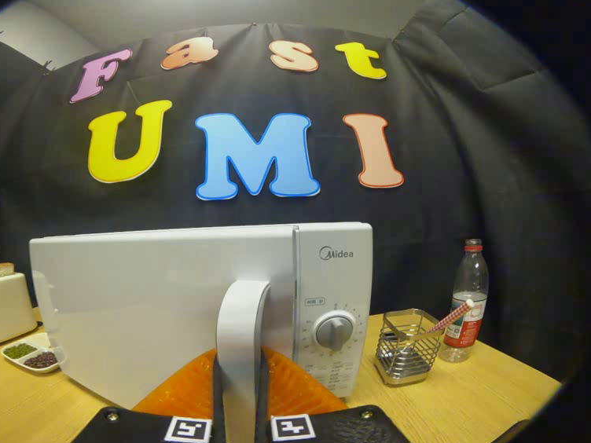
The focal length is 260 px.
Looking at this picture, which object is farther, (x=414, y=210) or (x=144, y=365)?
(x=414, y=210)

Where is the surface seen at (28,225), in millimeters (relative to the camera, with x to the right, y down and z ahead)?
(-875, -21, 514)

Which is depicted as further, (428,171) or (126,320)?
(428,171)

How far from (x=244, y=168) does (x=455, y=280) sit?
57.0 cm

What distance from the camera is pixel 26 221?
513mm

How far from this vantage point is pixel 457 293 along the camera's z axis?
325mm

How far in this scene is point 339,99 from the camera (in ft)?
2.562

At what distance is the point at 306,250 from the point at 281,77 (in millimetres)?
815

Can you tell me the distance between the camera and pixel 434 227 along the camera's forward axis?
72.5cm

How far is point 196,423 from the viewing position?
0.051m

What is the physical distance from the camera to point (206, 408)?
0.066 m

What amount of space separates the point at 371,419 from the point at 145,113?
0.914 metres

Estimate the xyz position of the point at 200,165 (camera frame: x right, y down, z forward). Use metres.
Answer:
(-0.250, -0.182, 0.655)

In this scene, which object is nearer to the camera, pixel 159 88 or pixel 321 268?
pixel 321 268

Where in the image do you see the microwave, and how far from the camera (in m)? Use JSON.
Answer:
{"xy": [170, 302], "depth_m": 0.140}

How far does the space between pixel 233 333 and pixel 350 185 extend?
2.162 feet

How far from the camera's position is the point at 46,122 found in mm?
581

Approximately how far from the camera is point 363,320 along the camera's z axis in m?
0.223
